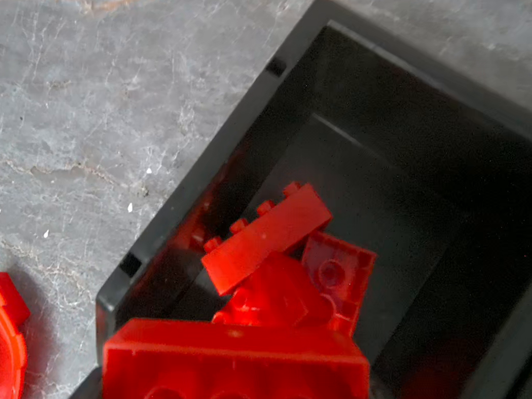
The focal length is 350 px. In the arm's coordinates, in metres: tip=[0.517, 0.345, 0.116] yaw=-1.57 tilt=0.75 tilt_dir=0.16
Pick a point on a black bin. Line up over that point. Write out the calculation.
Black bin: at (475, 92)
Going straight down, the gripper lands at: (228, 383)
Error right in the picture ≈ 0.085 m
Error up in the picture ≈ 0.084 m
Picture right, in the arm's axes = (cos(yaw), sin(yaw)) = (cos(-1.57), sin(-1.57)) = (0.001, -1.000)
Picture up, in the arm's axes = (-sin(yaw), cos(yaw)) = (1.000, 0.001)
Move = error right * picture right + error up * picture up = 0.085 * (0.001, -1.000) + 0.084 * (1.000, 0.001) = (0.084, -0.085) m
New position = tip + move = (0.517, 0.345) + (0.084, -0.085) = (0.601, 0.260) m
Length of the move = sqrt(0.084^2 + (-0.085)^2) = 0.120 m
Lined up before the move (within 0.02 m)? 0.120 >= 0.02, so no
